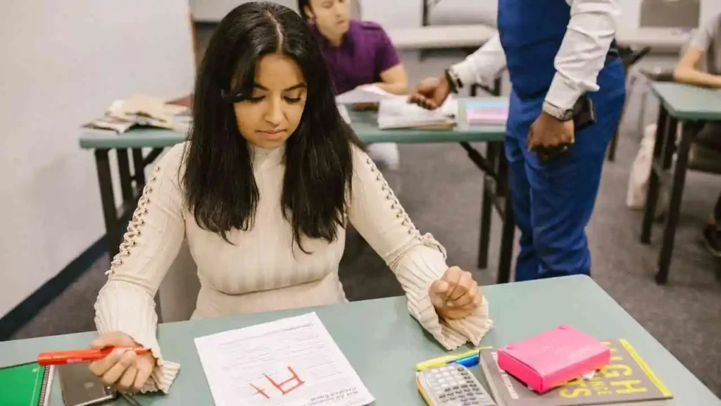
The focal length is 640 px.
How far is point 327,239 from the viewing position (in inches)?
47.4

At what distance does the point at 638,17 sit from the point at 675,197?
2805 mm

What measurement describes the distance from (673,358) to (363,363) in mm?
448

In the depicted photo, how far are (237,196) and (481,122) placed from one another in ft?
4.05

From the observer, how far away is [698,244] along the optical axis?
9.52 ft

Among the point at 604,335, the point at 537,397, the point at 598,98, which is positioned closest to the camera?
the point at 537,397

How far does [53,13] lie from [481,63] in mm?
1603

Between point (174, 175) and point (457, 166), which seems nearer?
point (174, 175)

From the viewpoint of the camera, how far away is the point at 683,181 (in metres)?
2.43

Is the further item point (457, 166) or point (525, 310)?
point (457, 166)

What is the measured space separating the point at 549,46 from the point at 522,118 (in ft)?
0.76

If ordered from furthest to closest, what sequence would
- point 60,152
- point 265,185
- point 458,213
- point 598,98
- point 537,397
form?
point 458,213, point 60,152, point 598,98, point 265,185, point 537,397

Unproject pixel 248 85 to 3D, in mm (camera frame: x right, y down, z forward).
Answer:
(-178, -187, 1015)

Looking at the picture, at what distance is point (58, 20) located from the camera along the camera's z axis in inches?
95.3

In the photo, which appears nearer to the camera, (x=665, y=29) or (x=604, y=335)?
(x=604, y=335)

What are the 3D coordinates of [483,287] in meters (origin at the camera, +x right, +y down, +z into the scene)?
(0.21, 0.15, 1.11)

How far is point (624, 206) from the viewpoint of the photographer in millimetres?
3344

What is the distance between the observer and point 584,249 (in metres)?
1.75

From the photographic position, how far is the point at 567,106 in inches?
57.9

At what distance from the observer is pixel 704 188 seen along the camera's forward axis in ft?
11.7

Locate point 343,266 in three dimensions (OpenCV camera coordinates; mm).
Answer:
(-70, 267, 2699)

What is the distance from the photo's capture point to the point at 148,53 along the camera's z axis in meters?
3.19

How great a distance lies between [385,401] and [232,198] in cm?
48
